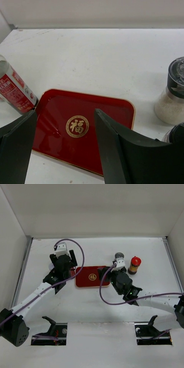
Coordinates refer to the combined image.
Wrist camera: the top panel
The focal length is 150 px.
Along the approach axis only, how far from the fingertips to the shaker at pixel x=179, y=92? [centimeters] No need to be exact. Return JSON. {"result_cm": 6}
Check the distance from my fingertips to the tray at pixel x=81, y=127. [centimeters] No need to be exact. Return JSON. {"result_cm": 21}
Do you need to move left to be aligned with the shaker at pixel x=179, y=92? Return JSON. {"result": false}
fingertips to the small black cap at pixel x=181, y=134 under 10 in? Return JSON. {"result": true}
